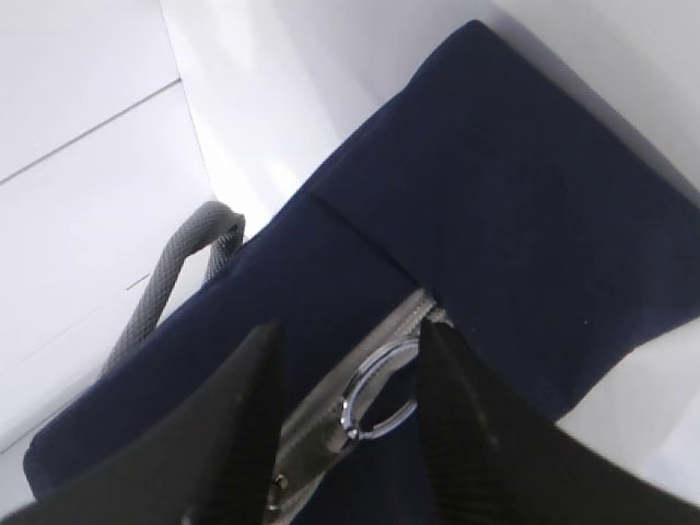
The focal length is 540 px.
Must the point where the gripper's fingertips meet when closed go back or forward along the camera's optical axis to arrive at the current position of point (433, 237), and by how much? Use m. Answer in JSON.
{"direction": "forward", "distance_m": 0.038}

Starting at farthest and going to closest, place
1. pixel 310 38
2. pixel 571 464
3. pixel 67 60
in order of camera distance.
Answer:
pixel 67 60 > pixel 310 38 > pixel 571 464

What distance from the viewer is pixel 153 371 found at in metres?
0.144

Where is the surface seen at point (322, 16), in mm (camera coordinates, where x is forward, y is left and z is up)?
(296, 17, 124)

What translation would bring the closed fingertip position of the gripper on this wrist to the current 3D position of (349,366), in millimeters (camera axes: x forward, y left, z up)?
(19, 0, -7)

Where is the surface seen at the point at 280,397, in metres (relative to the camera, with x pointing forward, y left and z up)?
(0.115, 0.015, -0.033)

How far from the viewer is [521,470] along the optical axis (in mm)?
66

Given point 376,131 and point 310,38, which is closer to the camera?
point 376,131

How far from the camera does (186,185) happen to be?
74.8 cm

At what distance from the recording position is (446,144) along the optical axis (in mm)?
172

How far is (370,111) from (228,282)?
19.0 cm

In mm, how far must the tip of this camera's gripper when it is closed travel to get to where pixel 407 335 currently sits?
29

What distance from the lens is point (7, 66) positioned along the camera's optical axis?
17.57 inches

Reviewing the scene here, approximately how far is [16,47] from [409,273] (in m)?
0.445

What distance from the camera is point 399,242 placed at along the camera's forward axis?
0.512ft

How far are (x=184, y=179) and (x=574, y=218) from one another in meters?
0.646

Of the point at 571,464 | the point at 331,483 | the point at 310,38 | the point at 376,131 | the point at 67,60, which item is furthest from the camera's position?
the point at 67,60

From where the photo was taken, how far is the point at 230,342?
145 mm

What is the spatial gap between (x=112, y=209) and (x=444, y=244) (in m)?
0.607

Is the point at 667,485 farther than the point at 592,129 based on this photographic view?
Yes

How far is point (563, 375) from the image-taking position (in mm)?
159

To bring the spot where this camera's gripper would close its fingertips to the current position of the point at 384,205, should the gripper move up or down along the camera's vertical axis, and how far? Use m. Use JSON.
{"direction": "up", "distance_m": 0.037}

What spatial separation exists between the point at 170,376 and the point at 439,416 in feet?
0.255

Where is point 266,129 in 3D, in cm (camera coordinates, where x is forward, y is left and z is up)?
(47.7, 7.6, 10.0)

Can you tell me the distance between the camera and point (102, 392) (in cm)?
14.3

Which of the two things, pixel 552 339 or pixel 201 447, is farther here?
pixel 552 339

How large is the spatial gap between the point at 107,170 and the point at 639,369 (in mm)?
564
